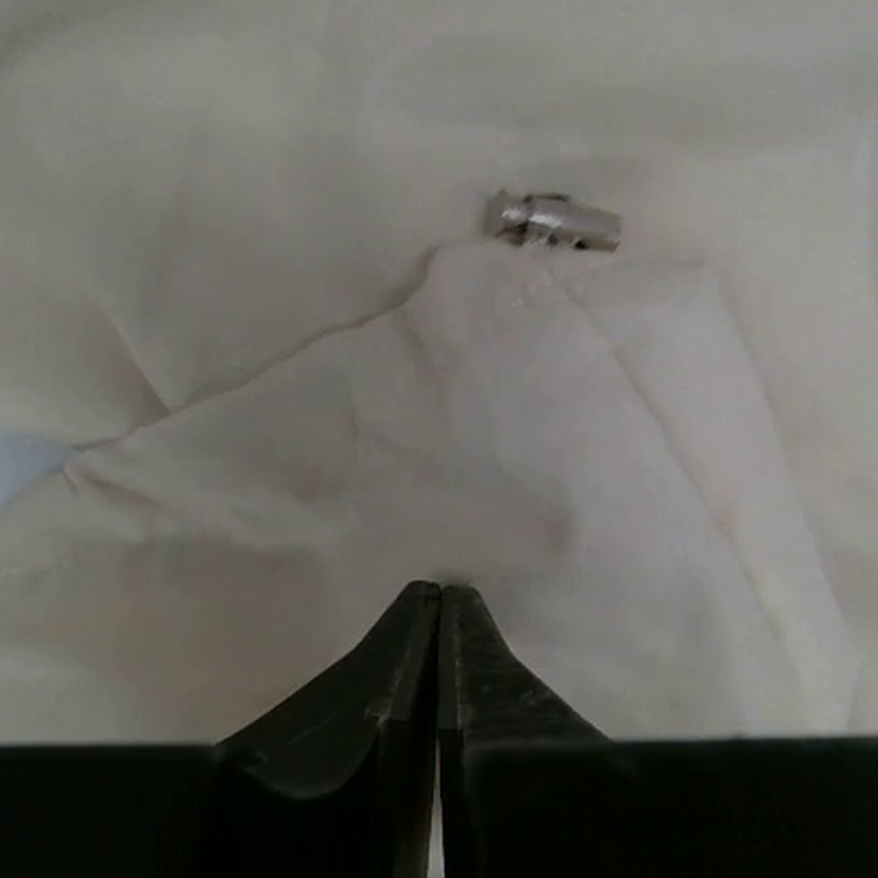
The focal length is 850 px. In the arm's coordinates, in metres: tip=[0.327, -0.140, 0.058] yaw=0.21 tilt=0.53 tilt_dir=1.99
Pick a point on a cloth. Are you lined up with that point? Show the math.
Cloth: pixel (747, 410)
Spot straight below the gripper: (448, 570)
Offset right in the picture ≈ 0.054 m
Offset up in the picture ≈ 0.029 m
Picture right, in the arm's axes = (cos(yaw), sin(yaw)) = (cos(0.21), sin(0.21)) = (0.978, 0.208)
Picture up, in the arm's axes = (-sin(yaw), cos(yaw)) = (-0.208, 0.978)
Move = offset right × picture right + offset up × picture up = 0.054 × (0.978, 0.208) + 0.029 × (-0.208, 0.978) = (0.047, 0.040) m
Target = tip + move = (0.327, -0.140) + (0.047, 0.040) = (0.374, -0.100) m
Length of the move = √(0.047² + 0.040²) = 0.062 m
Lined up (within 0.02 m)? 0.062 ≥ 0.02, so no
